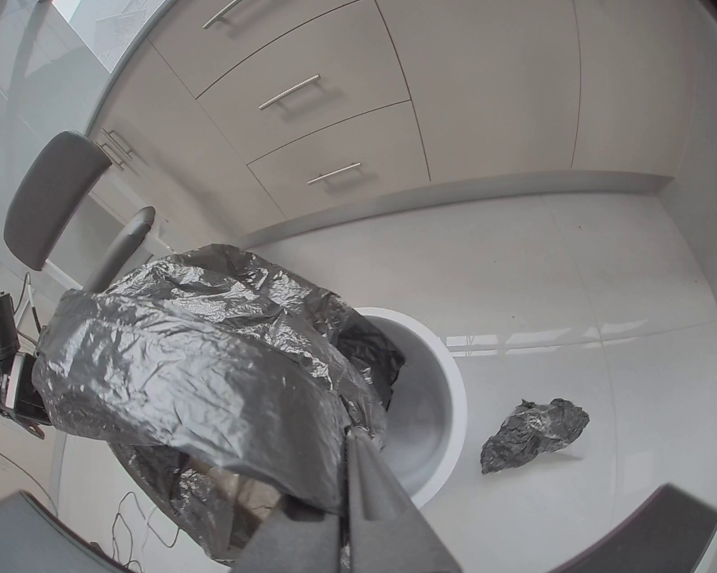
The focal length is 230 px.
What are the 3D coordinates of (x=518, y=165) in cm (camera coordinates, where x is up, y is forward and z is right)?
(29.8, 48.1, 39.0)

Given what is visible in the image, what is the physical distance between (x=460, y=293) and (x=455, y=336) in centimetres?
10.4

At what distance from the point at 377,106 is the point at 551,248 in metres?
0.511

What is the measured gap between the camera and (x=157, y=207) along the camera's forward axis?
0.697 m

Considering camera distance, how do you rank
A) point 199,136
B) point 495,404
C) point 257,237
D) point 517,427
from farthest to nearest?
point 257,237, point 199,136, point 495,404, point 517,427

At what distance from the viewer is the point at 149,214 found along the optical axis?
0.360m

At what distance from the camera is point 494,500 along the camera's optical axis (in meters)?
0.264

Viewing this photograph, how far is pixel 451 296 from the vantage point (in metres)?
0.513

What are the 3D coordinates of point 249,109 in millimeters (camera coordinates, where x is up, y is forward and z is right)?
(421, 443, -244)

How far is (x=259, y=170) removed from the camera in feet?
1.934

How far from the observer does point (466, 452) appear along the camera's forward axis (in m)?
0.328

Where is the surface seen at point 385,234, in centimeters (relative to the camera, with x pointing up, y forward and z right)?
(15.7, 70.1, 8.2)

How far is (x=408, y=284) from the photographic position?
572 mm

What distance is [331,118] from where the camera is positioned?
1.529 ft

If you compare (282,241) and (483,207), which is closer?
(483,207)

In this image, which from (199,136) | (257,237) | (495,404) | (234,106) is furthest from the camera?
(257,237)

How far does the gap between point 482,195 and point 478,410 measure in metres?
0.573

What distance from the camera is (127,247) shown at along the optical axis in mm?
270

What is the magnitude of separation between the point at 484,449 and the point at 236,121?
82.9 centimetres

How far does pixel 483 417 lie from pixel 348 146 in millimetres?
637

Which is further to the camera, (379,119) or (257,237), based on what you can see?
(257,237)

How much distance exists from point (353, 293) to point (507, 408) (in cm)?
43.4
